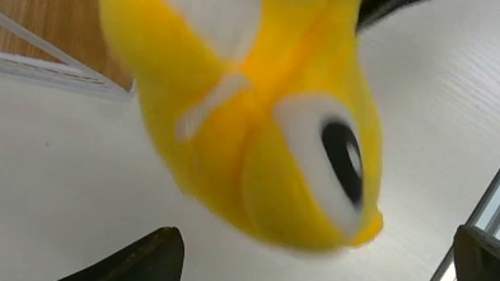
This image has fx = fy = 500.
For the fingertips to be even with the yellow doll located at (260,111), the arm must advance 1 centimeter.
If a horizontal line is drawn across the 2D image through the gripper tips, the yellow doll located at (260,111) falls above it.
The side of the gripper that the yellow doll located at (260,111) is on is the left.
